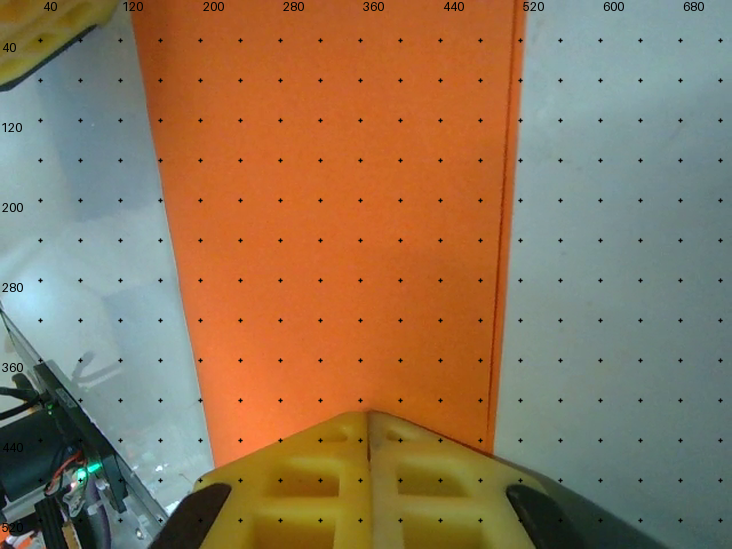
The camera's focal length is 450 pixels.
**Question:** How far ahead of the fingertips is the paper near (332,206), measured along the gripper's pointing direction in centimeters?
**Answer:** 0.9 centimetres.

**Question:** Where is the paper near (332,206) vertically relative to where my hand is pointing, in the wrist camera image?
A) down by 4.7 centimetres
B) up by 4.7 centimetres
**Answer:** B) up by 4.7 centimetres

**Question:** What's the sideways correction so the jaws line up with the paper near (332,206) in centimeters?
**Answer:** Left by 0.7 centimetres.

